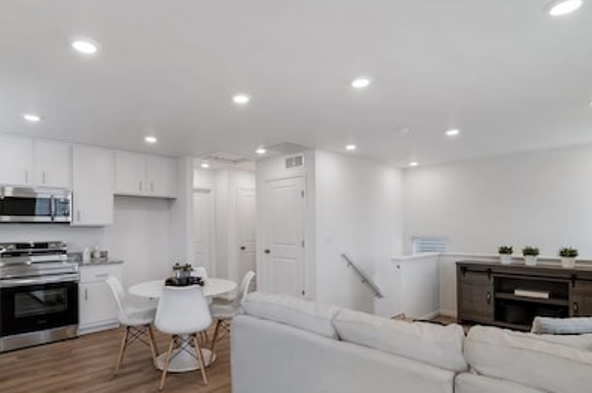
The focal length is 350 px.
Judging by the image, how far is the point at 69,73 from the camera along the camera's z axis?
2484 millimetres

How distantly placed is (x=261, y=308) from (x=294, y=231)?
9.67ft

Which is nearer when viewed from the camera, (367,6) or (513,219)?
(367,6)

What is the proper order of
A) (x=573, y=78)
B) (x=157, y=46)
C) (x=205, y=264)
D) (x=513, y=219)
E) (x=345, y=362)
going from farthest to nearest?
(x=205, y=264)
(x=513, y=219)
(x=573, y=78)
(x=157, y=46)
(x=345, y=362)

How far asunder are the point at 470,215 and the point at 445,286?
1225mm

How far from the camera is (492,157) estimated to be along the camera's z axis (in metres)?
5.59

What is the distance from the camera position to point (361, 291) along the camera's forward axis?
17.6ft

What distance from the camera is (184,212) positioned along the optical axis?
17.5 ft

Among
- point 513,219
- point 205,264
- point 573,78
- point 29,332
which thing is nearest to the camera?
point 573,78

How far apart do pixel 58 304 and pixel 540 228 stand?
21.2 ft

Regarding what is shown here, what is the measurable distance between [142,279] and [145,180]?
1529 millimetres

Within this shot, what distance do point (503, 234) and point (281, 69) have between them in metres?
4.62

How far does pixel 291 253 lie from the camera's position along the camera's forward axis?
503 centimetres

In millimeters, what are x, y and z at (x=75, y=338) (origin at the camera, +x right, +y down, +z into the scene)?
(-2715, 1767, 4109)

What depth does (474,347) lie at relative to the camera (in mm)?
1343

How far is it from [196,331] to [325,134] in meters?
2.56

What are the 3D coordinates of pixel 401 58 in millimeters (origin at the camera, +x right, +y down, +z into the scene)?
(668, -857, 2355)

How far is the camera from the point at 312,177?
4843 mm

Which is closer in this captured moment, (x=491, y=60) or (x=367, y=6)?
(x=367, y=6)

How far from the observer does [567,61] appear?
2.43 meters

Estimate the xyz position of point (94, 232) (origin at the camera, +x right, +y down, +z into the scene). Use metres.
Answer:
(-2.87, 0.55, 4.91)

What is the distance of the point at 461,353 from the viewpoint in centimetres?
138
